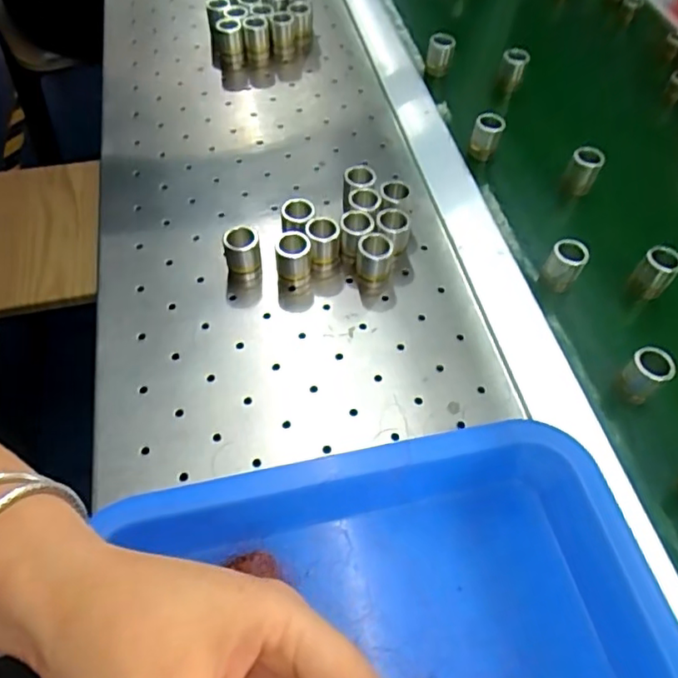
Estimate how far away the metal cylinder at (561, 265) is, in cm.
39.9
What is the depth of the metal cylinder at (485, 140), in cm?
47.7
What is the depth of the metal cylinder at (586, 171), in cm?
45.6
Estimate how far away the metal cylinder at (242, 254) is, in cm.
38.0
